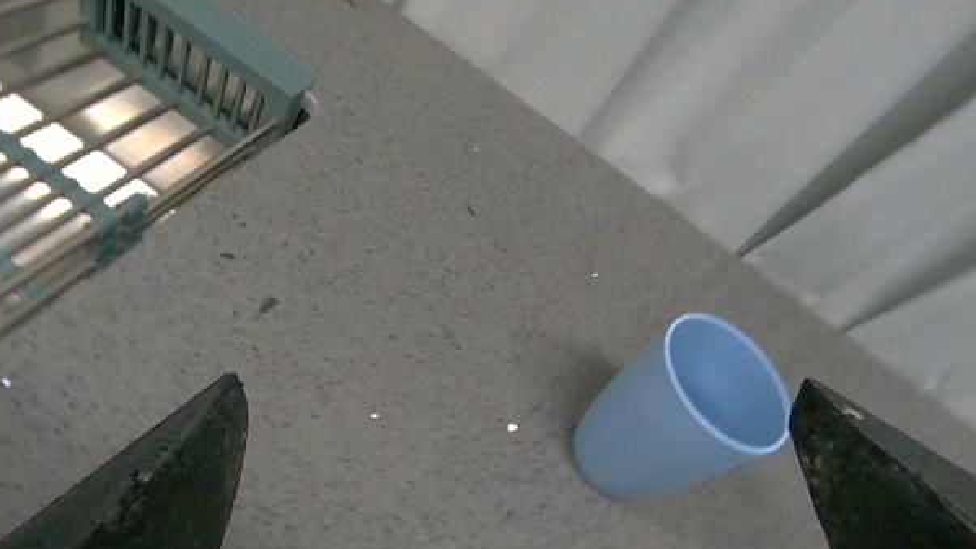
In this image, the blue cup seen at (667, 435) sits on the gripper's right.
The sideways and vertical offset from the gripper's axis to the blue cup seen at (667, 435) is 9 centimetres to the right and 16 centimetres down.
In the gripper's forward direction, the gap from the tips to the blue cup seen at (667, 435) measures 16 centimetres.
